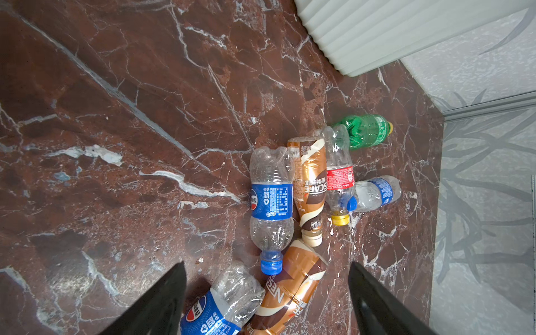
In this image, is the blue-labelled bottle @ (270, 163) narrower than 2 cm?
No
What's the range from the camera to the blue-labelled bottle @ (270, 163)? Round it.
Around 24 cm.
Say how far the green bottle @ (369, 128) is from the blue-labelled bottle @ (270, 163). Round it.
About 22 cm apart.
